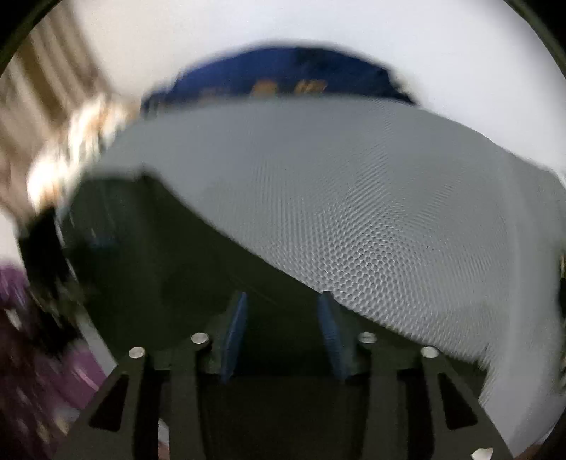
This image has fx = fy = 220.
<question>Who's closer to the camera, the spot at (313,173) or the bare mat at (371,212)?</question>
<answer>the bare mat at (371,212)</answer>
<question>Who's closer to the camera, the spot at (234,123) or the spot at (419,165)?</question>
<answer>the spot at (419,165)</answer>
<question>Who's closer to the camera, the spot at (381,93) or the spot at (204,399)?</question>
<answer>the spot at (204,399)</answer>
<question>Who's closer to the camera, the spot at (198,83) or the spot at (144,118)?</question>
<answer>the spot at (198,83)</answer>
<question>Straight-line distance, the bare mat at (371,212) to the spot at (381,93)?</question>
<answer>about 28.2 cm</answer>
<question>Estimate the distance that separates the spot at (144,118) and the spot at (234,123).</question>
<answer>about 52.3 cm</answer>
